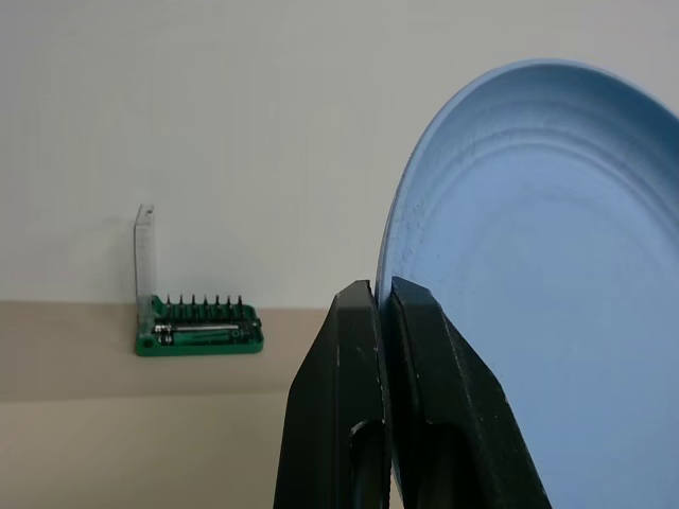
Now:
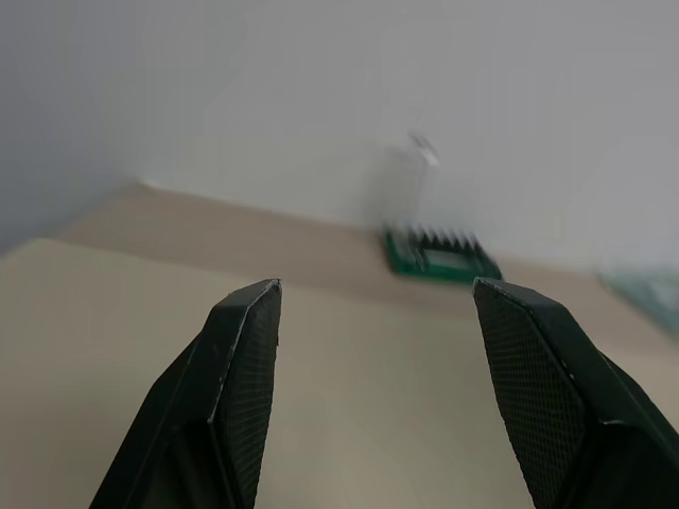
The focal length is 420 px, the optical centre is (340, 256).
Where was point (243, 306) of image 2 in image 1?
on the gripper
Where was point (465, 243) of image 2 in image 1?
[224, 306]
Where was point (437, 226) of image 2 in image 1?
[197, 291]
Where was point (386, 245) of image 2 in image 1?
[135, 323]
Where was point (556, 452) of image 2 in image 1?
on the gripper
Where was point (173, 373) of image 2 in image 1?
on the gripper
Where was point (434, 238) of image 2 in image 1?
[189, 305]
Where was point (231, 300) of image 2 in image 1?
on the gripper
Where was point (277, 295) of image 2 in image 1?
on the gripper
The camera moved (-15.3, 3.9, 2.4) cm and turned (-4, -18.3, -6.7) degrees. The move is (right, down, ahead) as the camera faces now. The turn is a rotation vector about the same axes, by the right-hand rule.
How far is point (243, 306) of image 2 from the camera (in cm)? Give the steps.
In image 1: it moves with the camera, so can't triangulate
Depth ≈ 7.6 cm
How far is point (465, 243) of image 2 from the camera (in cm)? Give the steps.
In image 1: (224, 306)
Lens distortion: small
Without the rotation = (224, 306) rotated by (4, 18.3, 6.7) degrees = (358, 269)
Shift in x = 358 − 465 = -107 px
Pixels from centre = 358 − 340 = 18 px
Depth = (focal length × move right − pixels from centre × move ahead) ÷ shift = (420 × (-15.3) − 18 × 2.4) ÷ (-107) = (-6426 − 43.2) ÷ (-107) = -6469.2 ÷ (-107) = 60.5 cm
